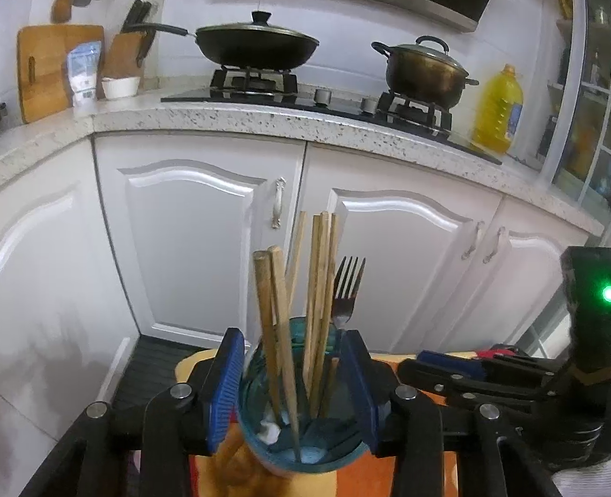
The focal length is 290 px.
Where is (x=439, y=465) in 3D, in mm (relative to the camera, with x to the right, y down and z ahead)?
(33, 51, 49)

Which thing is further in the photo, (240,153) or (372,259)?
(372,259)

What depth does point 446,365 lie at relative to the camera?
18.4 centimetres

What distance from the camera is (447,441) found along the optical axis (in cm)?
6.4

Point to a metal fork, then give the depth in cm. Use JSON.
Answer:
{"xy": [347, 291], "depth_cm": 23.7}

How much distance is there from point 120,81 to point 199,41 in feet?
0.788

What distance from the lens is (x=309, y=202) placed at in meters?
0.559

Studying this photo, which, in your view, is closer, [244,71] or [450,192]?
[450,192]

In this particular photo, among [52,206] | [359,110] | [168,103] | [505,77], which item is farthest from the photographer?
[505,77]

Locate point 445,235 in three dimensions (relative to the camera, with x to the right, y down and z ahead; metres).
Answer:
(0.312, -0.034, 0.592)

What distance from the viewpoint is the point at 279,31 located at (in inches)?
20.07

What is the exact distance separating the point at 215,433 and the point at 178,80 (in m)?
1.147

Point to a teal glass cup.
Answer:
(291, 461)

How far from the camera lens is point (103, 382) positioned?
58.4 cm

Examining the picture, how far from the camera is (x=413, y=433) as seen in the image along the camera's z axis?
0.201 feet

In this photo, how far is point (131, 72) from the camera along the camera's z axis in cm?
64.8

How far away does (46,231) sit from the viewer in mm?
368

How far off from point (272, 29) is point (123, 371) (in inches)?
39.74

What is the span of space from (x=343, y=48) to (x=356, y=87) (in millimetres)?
157
